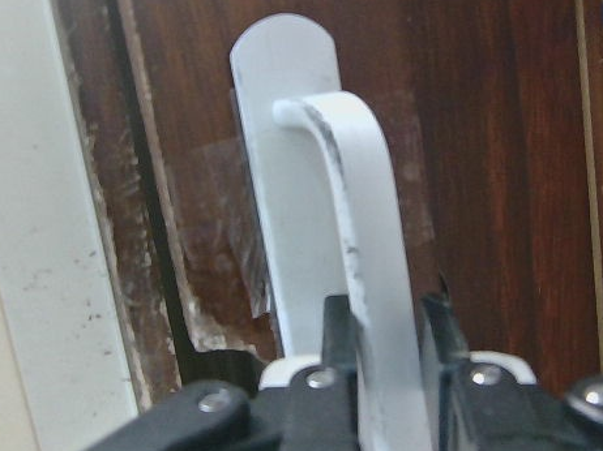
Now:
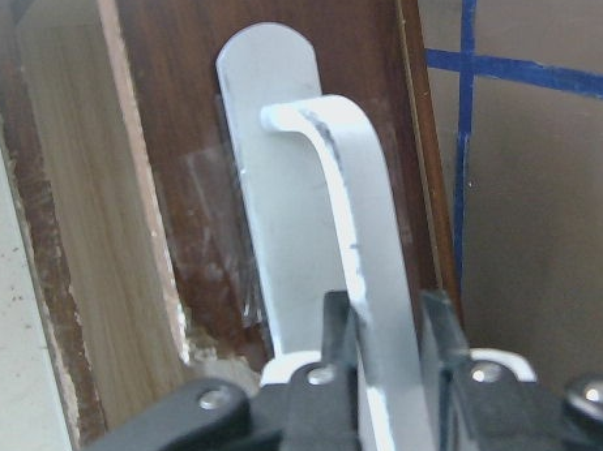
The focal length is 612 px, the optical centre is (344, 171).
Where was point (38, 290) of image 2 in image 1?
[121, 307]
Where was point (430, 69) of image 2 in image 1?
out of view
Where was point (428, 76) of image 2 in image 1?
out of view
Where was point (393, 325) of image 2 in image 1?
moved
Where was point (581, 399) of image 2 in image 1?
on the gripper
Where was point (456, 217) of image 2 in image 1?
out of view
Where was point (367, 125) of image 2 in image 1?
moved
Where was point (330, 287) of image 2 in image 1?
moved
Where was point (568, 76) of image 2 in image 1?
out of view
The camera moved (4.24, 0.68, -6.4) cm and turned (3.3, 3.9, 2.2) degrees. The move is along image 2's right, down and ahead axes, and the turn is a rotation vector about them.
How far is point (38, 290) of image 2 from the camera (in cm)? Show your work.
Match in image 1: (121, 307)
Lens distortion: small
Without the rotation = (121, 307) rotated by (-3.3, -3.9, -2.2) degrees = (75, 359)
Disparity in y = 359 - 290 = 69 px
Pixels from centre = 359 - 171 = 188 px
Depth = (focal length · move down - pixels from centre · move ahead) / disparity = (612 · 0.68 - 188 · (-6.4)) / 69 = (416.16 - (-1203.2)) / 69 = 1619.36 / 69 = 23.5 cm
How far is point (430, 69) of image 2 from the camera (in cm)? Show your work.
Match in image 1: out of view, so can't triangulate
Depth by eye ≈ 31.8 cm
